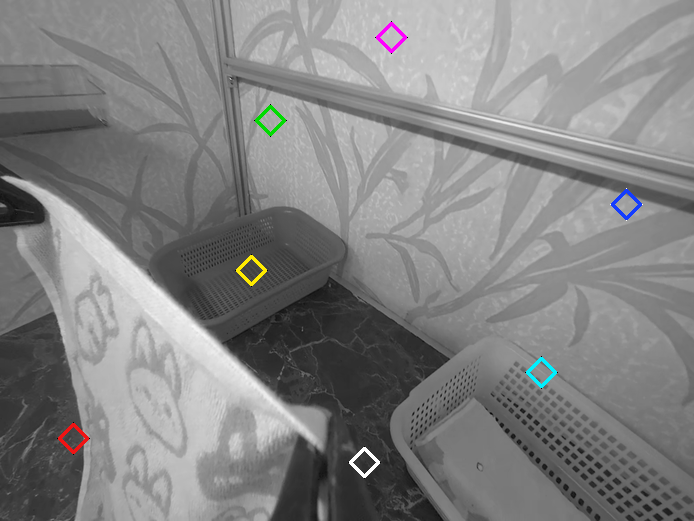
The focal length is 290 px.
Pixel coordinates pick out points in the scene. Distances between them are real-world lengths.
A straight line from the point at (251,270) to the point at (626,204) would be 66.3 cm long.
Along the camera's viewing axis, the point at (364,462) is 43.7 cm out.
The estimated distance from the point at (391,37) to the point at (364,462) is 60.7 cm.
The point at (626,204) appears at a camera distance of 38.4 cm.
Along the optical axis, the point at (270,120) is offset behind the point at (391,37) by 24.0 cm.
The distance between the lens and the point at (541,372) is 47.0 cm.
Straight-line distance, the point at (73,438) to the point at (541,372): 70.9 cm.
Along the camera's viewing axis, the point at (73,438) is 39.9 cm out.
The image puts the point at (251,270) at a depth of 71.0 cm.
